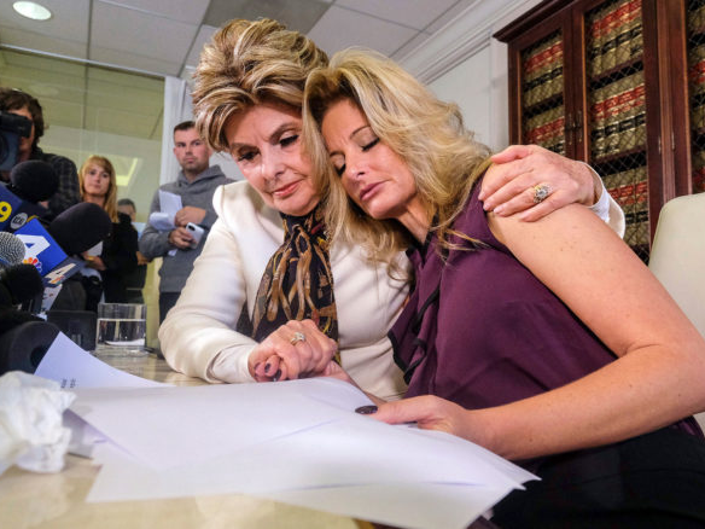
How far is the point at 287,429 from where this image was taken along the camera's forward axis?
0.33m

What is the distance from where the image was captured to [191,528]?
0.23 metres

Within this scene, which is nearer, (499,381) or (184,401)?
(184,401)

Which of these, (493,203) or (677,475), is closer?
(677,475)

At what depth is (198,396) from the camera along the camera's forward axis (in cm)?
40

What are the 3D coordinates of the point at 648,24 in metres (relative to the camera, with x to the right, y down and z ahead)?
(1.33, -1.08, 2.35)

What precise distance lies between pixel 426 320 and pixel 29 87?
526 centimetres

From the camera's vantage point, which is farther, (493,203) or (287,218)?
(287,218)

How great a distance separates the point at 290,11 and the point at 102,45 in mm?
1779

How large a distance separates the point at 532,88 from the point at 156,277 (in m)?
3.42

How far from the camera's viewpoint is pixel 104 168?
3.47 metres

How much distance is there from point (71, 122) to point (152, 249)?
2.65 meters

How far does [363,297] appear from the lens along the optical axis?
115 centimetres

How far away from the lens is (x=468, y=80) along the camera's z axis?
416 cm

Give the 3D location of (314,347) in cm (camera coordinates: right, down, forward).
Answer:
(-5, 12, 75)

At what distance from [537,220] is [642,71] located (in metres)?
2.16

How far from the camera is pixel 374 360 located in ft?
3.79

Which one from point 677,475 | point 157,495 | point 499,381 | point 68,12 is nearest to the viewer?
point 157,495

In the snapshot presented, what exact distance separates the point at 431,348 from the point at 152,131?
5.03 metres

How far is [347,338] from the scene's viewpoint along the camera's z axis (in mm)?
1146

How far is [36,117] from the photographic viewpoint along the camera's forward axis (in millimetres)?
1973

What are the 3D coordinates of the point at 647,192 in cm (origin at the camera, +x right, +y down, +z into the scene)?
(133, -32, 236)

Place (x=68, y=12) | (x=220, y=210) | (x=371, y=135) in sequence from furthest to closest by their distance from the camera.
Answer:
(x=68, y=12) → (x=220, y=210) → (x=371, y=135)
